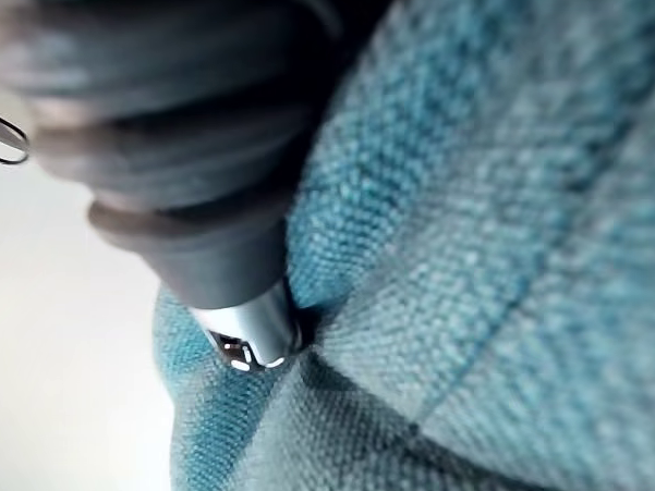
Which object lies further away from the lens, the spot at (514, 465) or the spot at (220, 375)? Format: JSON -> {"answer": "spot at (220, 375)"}
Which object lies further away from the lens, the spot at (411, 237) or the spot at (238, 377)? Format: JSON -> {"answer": "spot at (238, 377)"}
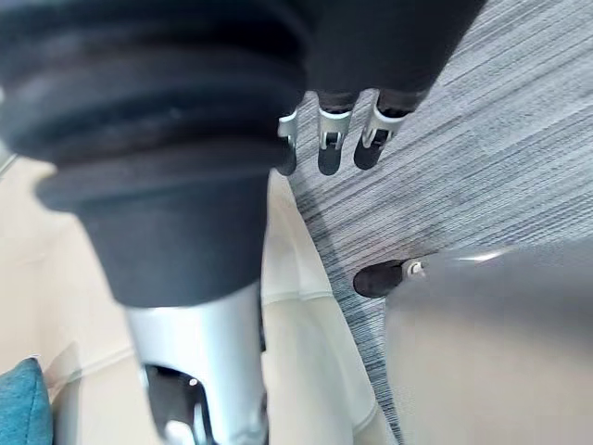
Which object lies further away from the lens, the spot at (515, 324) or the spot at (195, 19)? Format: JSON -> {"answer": "spot at (515, 324)"}
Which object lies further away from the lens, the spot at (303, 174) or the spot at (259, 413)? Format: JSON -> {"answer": "spot at (303, 174)"}
